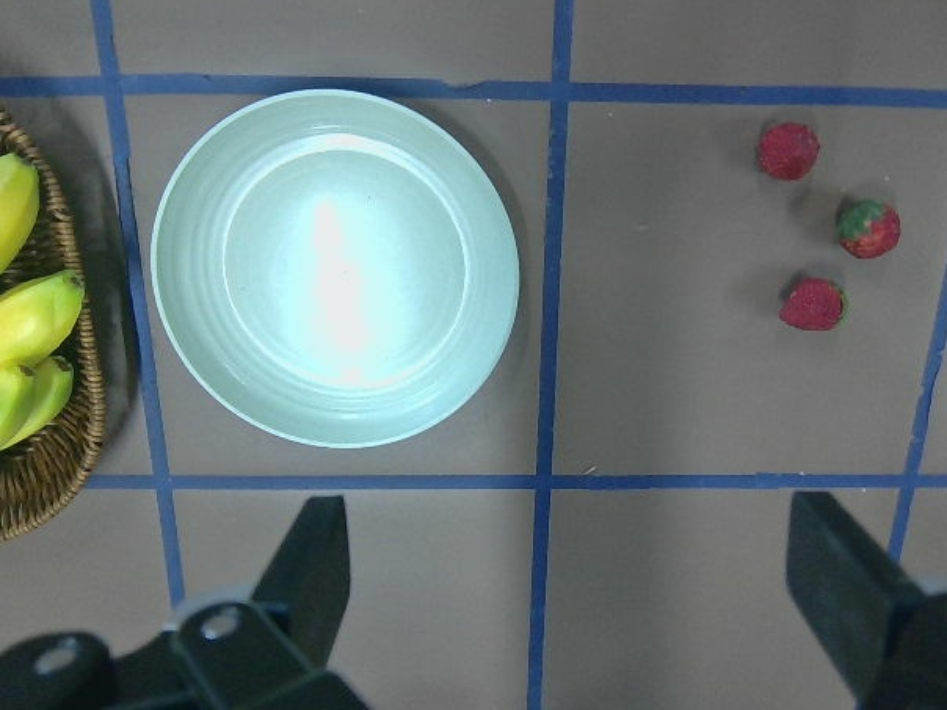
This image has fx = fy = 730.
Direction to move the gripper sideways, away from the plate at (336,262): right.
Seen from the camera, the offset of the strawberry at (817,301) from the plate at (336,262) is 10.6 inches right, 0.9 inches down and 0.1 inches back.
